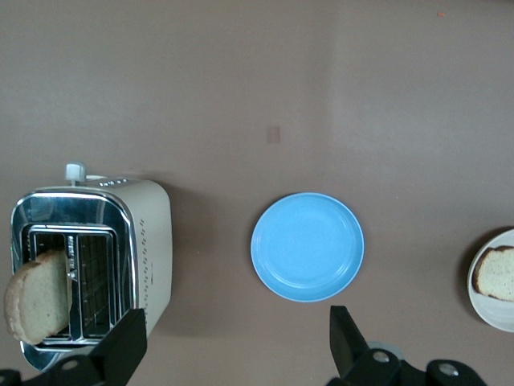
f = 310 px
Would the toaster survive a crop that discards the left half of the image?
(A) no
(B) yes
(A) no
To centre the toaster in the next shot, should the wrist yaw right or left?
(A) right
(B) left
(B) left
